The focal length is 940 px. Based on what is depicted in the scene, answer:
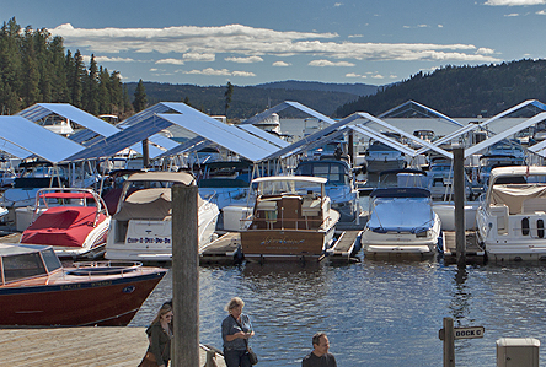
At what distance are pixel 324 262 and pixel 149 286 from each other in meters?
9.14

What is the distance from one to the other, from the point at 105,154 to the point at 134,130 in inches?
76.7

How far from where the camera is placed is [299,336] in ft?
65.2

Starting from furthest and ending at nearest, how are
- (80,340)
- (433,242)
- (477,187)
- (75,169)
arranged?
(75,169) > (477,187) > (433,242) > (80,340)

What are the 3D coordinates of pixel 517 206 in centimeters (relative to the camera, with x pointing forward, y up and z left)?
(2895, -74, -763)

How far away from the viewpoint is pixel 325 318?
70.4ft

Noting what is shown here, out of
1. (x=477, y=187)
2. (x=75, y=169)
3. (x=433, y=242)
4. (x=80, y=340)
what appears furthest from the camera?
(x=75, y=169)

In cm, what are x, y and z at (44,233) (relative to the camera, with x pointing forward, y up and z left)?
(2991, -153, 684)

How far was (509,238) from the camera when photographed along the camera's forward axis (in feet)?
90.2

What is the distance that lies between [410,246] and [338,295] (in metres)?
5.09

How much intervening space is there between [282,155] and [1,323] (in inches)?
759

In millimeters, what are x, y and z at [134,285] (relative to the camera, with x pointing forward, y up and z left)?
(20179, -2115, 2824)

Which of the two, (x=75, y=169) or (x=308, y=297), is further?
(x=75, y=169)

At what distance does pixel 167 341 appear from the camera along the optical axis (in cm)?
1289

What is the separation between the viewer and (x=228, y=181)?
38.6 metres

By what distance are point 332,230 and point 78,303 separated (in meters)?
14.0

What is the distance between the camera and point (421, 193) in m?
32.1

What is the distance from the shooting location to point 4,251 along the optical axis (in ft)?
65.5

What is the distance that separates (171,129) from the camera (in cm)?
3996

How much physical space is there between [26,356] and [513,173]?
18.6 metres

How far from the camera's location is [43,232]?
30.0m

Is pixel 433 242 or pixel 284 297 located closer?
pixel 284 297

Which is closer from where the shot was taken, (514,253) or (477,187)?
(514,253)
